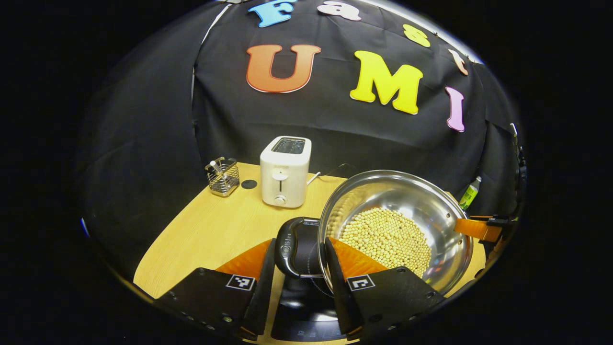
Measure the straight-line distance from the surface at x=179, y=189 to the pot located at x=398, y=225. In centimeters, please. Round it.
Answer:
80 centimetres
Tell me the distance from the viewpoint to the pot located at x=398, y=225. In centimeters, please. Round it.
Answer:
21 centimetres
The surface at x=179, y=189 is less than 40 centimetres from camera, true?
Answer:
nope
Estimate the extra distance from the camera to the surface at x=364, y=87 compared with the surface at x=221, y=218. In centimeters, please. Round it.
Answer:
18 centimetres
Which is nearest the camera out of the surface at x=255, y=175 and the surface at x=280, y=166?
Answer:
the surface at x=280, y=166
Please tell me the depth of the surface at x=198, y=240 as seen from the camera. In centimeters, please. Round it.
Answer:
25 centimetres
What's the distance to the surface at x=288, y=214 from the camera position (centimeters)? Round it.
Answer:
37 centimetres
